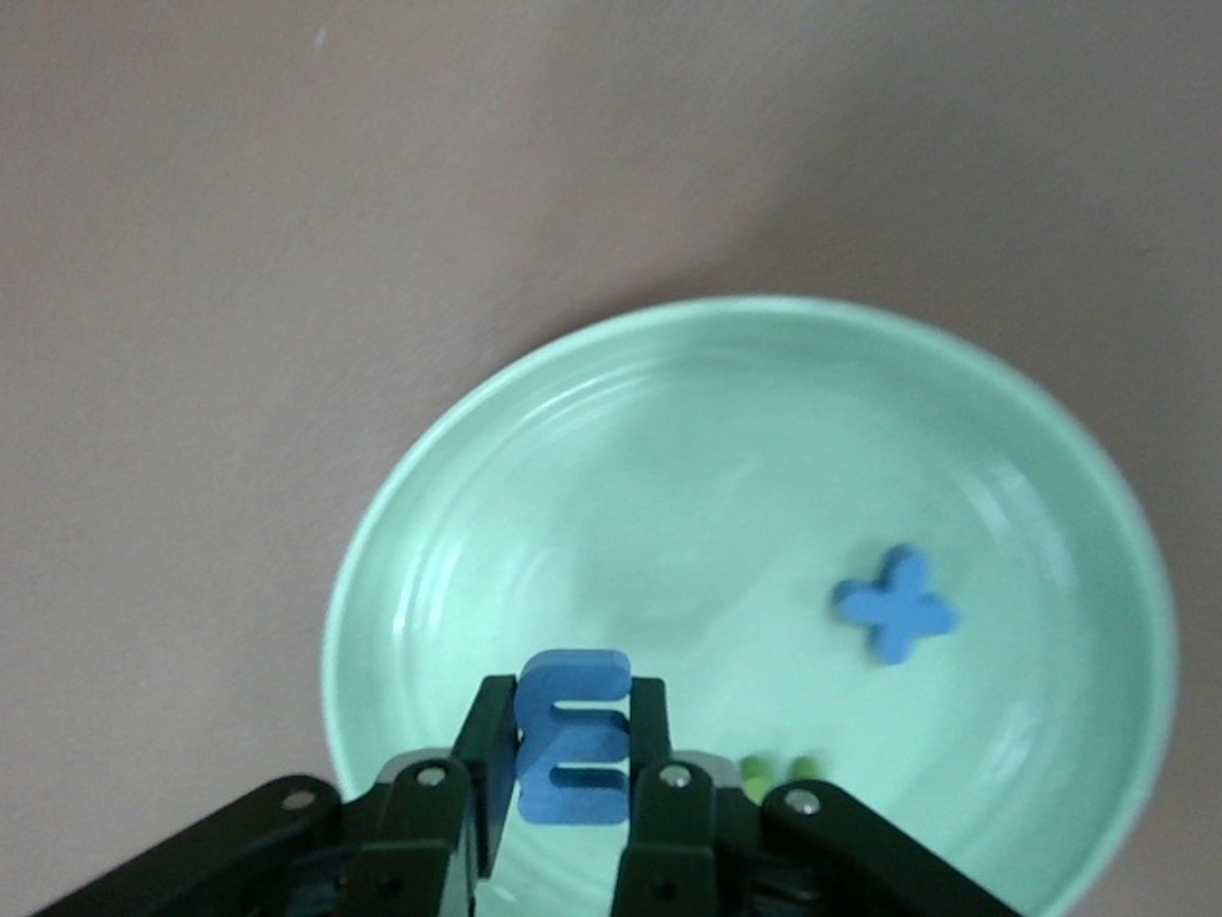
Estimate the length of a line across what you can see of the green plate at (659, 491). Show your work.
True size ≈ 18.2 cm
Edge pixels: (370, 510), (1175, 651)
Size in pixels = √((1175 − 370)² + (651 − 510)²) = 817 px
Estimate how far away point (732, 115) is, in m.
0.17
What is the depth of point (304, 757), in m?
0.22
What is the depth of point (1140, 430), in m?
0.18
